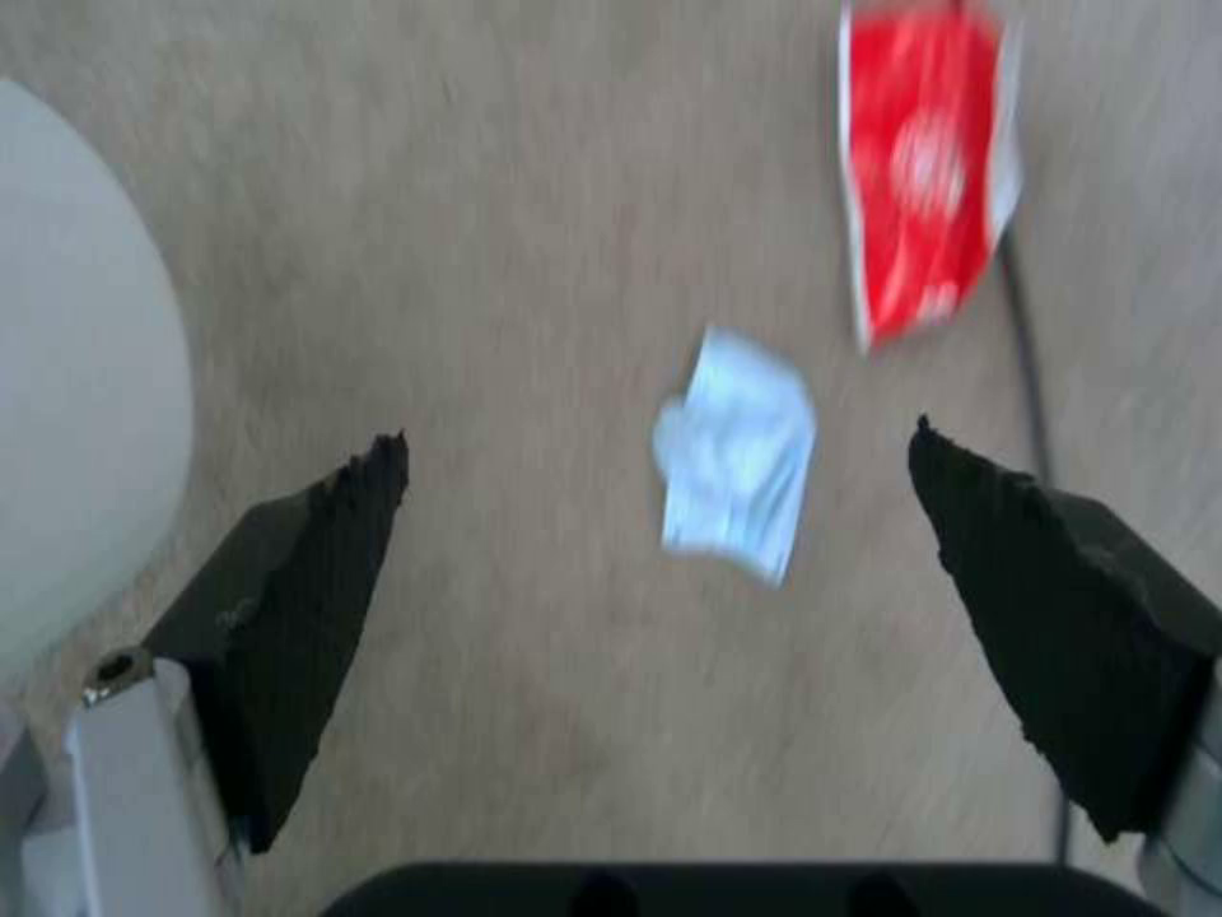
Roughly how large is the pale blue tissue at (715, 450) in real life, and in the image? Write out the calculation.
Real size ~ 11.5 cm
Edges: (652, 437), (808, 470)
Apparent size = sqrt((808 - 652)**2 + (470 - 437)**2) = 159 px
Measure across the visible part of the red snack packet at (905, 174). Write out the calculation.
Real size ~ 13.7 cm
Edges: (841, 175), (1021, 174)
Apparent size = sqrt((1021 - 841)**2 + (175 - 174)**2) = 180 px
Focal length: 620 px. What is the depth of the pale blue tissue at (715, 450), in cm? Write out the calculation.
Distance from the camera = focal length * real size / apparent size = 620 * 11.5 / 159 = 44.8 cm
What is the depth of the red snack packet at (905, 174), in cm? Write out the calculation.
Distance from the camera = focal length * real size / apparent size = 620 * 13.7 / 180 = 47.2 cm
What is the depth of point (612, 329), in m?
0.470
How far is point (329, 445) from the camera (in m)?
0.468
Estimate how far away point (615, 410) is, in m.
0.463
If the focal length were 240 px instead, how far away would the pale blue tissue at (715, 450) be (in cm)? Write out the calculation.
Distance from the camera = focal length * real size / apparent size = 240 * 11.5 / 159 = 17.4 cm
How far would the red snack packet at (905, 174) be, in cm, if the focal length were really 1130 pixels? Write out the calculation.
Distance from the camera = focal length * real size / apparent size = 1130 * 13.7 / 180 = 86.0 cm
